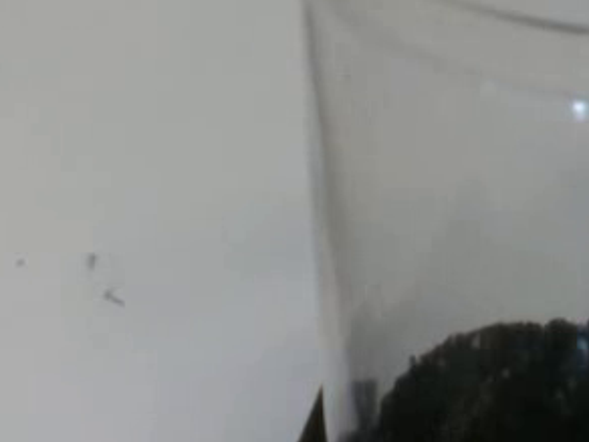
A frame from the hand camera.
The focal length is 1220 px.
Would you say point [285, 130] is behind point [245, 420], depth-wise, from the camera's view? Yep
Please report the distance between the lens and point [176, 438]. About 32.4 centimetres
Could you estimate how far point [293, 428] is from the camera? About 31.0 centimetres
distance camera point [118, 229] About 38.6 centimetres
